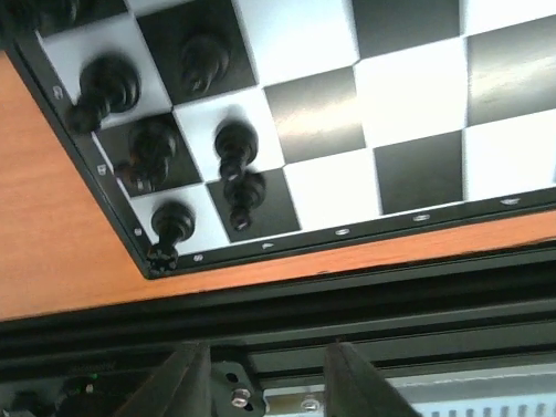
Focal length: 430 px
The board @ (413, 77) is how far from the camera in centimetres?
=> 14.0 cm
Given the spot at pixel (503, 48) and the spot at pixel (84, 148), return the one farther from the camera.
=> the spot at pixel (84, 148)
What's the camera depth reading for the spot at pixel (287, 335) in centimetres?
=> 24.9 cm
